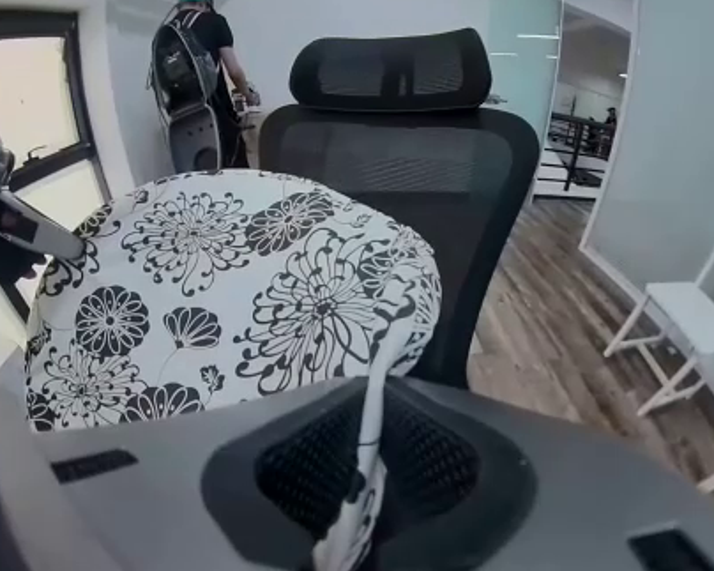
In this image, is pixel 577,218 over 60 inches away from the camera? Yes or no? yes
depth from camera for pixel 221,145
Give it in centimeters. 116.9 centimeters
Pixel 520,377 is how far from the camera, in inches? 38.9 inches
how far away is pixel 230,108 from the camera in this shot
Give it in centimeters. 117.8 centimeters
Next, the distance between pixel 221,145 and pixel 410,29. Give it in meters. 1.631 meters
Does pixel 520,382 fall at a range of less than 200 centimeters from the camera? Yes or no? yes
